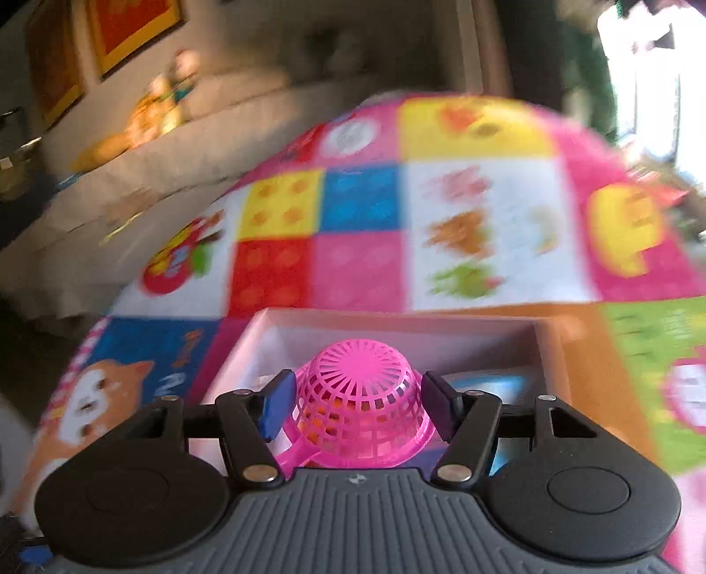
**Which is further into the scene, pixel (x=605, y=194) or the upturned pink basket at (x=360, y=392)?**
Pixel (x=605, y=194)

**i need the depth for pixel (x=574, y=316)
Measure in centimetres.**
About 26.3 centimetres

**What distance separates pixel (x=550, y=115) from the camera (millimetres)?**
About 389 millimetres

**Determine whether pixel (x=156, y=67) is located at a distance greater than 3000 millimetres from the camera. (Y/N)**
N

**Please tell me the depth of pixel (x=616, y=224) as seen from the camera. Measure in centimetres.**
About 29.9 centimetres

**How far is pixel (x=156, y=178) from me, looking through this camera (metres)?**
About 1.208 metres

